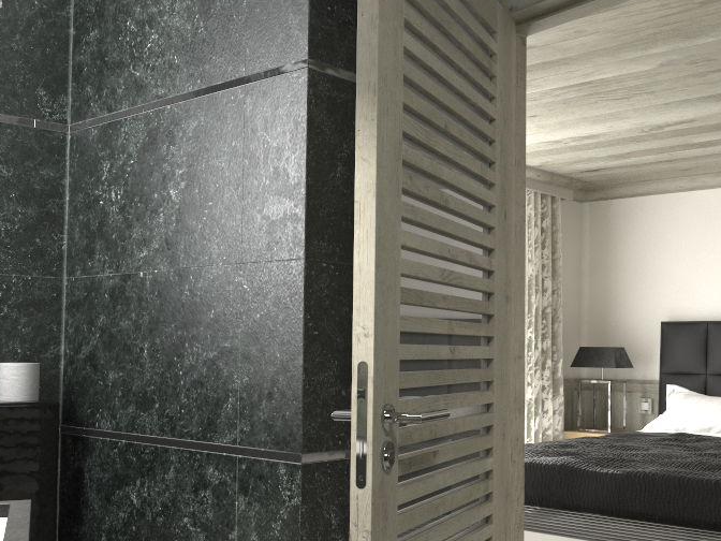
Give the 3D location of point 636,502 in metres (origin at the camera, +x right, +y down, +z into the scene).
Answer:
(1.35, 1.14, 4.45)

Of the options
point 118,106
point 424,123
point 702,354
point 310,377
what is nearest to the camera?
point 424,123

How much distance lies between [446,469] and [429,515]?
0.20 m

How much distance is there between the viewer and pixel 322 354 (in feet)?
8.91

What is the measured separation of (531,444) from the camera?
5686mm

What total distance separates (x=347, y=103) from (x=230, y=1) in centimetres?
53

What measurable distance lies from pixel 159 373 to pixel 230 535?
0.62m

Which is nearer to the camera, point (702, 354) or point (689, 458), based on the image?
point (689, 458)

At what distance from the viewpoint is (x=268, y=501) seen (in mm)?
2729

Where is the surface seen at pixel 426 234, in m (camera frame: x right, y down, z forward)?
(0.17, -0.09, 2.34)

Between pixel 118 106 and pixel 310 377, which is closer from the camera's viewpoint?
pixel 310 377

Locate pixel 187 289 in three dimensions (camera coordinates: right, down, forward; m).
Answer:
(-0.55, 0.06, 3.08)

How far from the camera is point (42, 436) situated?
3.32 metres

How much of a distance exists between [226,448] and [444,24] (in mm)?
1402

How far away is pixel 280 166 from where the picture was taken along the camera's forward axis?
9.16 feet

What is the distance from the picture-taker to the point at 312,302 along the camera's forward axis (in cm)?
270

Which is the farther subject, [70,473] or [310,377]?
[70,473]

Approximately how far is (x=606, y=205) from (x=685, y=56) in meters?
3.68

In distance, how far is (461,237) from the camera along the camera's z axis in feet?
8.32

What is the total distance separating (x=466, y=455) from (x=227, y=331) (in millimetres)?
838

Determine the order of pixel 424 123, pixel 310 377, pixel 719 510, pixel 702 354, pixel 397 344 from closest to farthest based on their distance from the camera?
pixel 397 344, pixel 424 123, pixel 310 377, pixel 719 510, pixel 702 354

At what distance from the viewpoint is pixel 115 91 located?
3473 millimetres

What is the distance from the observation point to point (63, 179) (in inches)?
144
